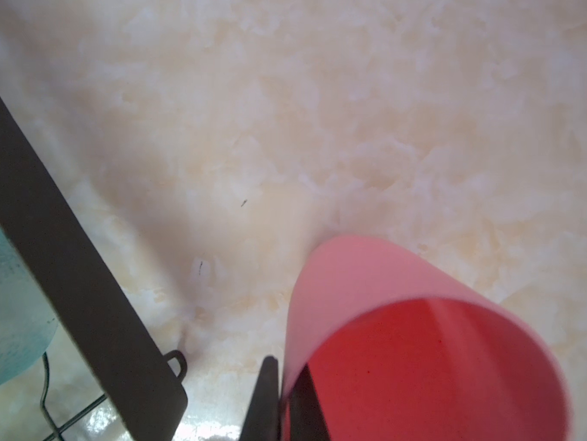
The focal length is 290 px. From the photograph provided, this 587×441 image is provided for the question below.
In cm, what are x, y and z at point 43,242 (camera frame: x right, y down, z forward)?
(-11.4, 0.9, 12.7)

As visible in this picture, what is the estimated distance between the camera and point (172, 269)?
0.606 feet

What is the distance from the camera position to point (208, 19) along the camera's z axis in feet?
0.596

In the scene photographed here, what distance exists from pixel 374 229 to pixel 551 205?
0.118 metres

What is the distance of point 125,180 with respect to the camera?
182mm

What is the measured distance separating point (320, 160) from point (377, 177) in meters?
0.039

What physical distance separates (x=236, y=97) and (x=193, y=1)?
2.58 inches

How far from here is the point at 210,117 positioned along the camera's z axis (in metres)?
0.184

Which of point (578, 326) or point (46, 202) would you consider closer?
point (46, 202)

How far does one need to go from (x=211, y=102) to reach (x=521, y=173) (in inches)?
8.19

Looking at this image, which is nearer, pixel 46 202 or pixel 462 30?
pixel 46 202

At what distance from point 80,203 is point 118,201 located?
0.025 metres

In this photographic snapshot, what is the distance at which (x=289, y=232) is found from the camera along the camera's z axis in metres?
0.188

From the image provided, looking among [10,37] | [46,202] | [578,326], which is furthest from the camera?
[578,326]

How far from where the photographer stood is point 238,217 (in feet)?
0.611

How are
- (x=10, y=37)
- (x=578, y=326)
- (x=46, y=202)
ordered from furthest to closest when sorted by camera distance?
1. (x=578, y=326)
2. (x=10, y=37)
3. (x=46, y=202)

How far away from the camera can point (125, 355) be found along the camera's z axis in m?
0.136

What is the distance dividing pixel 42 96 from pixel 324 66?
0.184m

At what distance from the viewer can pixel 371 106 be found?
0.189 m

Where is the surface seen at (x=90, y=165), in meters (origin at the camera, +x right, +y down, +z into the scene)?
(-0.132, -0.033, 0.180)

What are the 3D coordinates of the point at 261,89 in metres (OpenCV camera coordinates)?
(-0.022, -0.080, 0.185)

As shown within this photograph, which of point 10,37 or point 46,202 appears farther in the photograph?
point 10,37

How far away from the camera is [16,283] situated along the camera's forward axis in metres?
0.133
